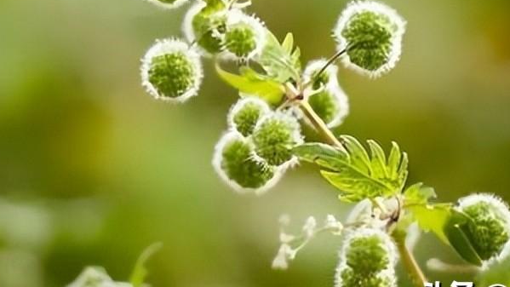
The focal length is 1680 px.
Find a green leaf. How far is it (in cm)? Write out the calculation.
Position in the image: (358, 168)
Endpoints: (294, 152), (406, 178)
Size in the image = sqrt((406 - 294)^2 + (178 - 152)^2) = 115 px
Actual size: about 1.9 cm
Distance from the camera = focal length * actual size / size in the image = 1680 * 1.9 / 115 = 27.8 cm
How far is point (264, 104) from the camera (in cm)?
28.4
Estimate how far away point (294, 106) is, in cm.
27.9
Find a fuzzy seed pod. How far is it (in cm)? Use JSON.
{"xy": [367, 270], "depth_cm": 27.4}
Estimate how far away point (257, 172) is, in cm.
27.9
